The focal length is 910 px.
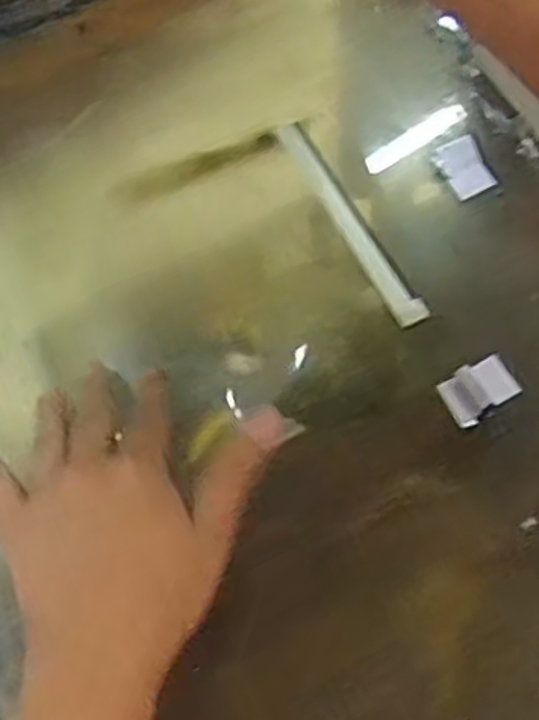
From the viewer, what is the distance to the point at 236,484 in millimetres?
436

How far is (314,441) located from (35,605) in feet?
0.750

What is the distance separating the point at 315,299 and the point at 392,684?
24.0 cm

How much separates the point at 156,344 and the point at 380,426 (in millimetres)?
149

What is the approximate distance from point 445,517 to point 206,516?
0.195 m

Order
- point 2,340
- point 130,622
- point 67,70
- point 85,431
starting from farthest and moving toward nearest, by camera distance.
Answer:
point 67,70 > point 2,340 > point 85,431 > point 130,622

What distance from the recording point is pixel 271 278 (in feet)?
1.827

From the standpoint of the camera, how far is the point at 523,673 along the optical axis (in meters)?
0.545

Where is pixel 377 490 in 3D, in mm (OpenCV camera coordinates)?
(68, 82, 574)

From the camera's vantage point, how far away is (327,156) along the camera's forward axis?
586 millimetres

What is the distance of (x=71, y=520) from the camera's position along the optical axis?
0.416 m

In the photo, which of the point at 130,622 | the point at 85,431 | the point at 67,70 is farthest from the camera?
the point at 67,70

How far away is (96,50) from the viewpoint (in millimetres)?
629

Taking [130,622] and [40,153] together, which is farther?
[40,153]

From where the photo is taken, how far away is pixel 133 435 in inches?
17.69

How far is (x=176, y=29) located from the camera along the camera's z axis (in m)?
0.630

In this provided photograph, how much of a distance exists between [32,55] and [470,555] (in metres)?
0.447

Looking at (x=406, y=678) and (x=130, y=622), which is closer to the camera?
(x=130, y=622)

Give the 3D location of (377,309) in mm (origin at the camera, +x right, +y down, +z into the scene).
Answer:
(66, -30, 546)

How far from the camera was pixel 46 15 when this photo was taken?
0.652 m

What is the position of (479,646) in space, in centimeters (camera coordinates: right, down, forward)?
(12.8, 17.3, 55.7)

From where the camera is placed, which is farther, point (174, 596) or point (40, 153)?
point (40, 153)

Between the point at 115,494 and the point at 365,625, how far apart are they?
22.5cm
